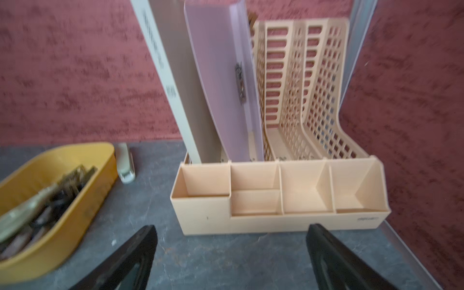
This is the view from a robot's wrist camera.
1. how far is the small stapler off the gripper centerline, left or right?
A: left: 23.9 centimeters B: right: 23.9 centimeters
A
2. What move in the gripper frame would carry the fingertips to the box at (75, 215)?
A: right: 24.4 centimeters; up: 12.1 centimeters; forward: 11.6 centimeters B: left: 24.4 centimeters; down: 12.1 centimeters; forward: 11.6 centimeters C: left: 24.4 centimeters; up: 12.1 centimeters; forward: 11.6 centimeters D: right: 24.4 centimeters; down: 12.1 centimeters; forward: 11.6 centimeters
B
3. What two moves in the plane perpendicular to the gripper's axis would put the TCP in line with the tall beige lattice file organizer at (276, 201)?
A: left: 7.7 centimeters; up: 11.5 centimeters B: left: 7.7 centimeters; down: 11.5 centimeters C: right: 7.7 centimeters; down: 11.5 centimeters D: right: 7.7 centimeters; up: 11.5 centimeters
C
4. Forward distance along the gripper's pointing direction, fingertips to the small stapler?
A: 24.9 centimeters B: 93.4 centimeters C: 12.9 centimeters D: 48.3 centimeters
A
